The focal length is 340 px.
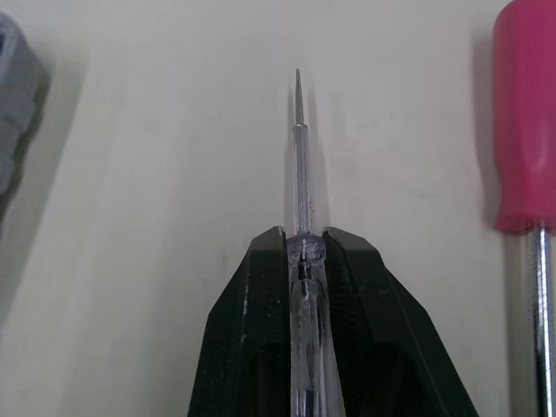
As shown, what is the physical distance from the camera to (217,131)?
0.128 m

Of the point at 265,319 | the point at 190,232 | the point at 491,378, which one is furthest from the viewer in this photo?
the point at 190,232

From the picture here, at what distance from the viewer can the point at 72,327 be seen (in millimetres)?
105

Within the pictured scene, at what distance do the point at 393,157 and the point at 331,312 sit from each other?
6.2 centimetres

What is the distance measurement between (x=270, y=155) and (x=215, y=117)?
2.7 cm

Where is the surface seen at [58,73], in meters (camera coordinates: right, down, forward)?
(-0.093, -0.058, 0.142)

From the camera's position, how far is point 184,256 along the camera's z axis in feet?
0.361

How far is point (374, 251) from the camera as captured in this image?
78 millimetres

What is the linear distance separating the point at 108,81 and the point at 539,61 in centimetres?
15.8

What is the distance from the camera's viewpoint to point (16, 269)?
112 millimetres

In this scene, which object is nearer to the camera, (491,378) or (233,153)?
(491,378)

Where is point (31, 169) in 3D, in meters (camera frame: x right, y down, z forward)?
(-0.092, -0.016, 0.126)

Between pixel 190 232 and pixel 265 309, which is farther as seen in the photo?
pixel 190 232

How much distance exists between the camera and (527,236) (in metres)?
0.103

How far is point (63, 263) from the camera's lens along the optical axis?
0.368 feet

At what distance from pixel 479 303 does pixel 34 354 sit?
133 millimetres

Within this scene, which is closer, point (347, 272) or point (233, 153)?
point (347, 272)

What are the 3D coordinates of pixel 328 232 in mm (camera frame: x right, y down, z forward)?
(14, 6, 95)

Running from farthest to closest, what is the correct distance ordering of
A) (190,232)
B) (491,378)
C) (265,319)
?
(190,232), (491,378), (265,319)

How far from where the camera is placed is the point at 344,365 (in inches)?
2.91

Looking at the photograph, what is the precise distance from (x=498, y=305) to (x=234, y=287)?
78 mm

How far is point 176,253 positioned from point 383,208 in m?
0.069

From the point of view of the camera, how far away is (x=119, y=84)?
13.9 cm
